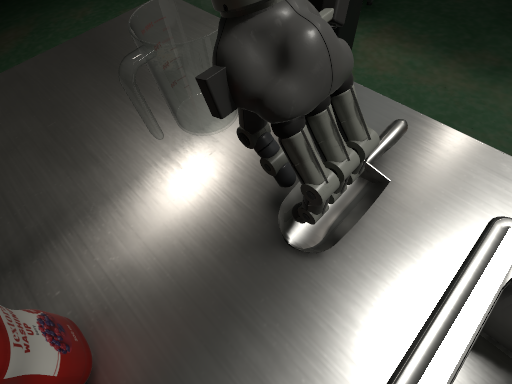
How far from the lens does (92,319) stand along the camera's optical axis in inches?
11.43

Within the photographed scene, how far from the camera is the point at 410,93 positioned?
173.8 centimetres

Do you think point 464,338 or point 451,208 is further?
point 451,208

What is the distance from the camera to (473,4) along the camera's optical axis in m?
2.22

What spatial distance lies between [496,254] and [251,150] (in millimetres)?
303

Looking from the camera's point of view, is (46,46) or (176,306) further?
(46,46)

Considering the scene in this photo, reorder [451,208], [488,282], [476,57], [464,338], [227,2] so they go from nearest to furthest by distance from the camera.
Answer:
1. [227,2]
2. [464,338]
3. [488,282]
4. [451,208]
5. [476,57]

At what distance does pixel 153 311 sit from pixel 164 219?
4.17 inches

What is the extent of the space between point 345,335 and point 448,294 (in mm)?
110

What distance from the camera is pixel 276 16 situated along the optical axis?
17.6cm

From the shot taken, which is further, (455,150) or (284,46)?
(455,150)

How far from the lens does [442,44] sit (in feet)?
6.49

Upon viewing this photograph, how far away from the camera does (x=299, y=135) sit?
0.20 m

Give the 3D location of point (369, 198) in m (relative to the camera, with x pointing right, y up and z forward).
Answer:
(0.131, -0.008, 0.325)

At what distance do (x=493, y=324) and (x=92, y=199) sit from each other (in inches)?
22.18

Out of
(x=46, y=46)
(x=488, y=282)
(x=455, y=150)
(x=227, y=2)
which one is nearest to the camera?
(x=227, y=2)

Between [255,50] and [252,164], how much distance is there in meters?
0.21

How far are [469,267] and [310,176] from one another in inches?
8.21

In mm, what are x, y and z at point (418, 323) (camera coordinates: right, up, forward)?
(154, -125, 268)

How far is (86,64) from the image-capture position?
53.8 cm

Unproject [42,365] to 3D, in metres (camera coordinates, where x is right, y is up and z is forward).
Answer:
(-0.161, -0.131, 0.213)

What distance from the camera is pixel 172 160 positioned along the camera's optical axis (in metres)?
0.40

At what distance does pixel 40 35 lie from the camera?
2.44 meters
